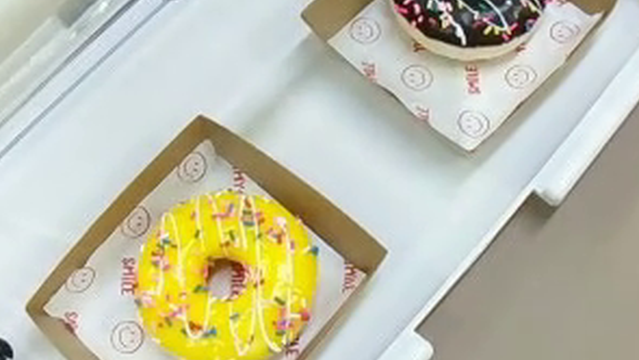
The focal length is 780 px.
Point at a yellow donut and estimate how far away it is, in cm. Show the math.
Position in the image: (213, 332)
Edge pixels: (137, 279), (315, 279)
Apparent size = 315 − 137 = 178 px
True size ≈ 8.9 cm
Distance = focal length × true size / apparent size = 780 × 8.9 / 178 = 39.0 cm
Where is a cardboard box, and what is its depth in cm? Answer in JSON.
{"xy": [280, 183], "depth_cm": 41.4}
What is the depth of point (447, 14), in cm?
42.8
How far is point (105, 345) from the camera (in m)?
0.40
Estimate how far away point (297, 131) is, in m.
0.44
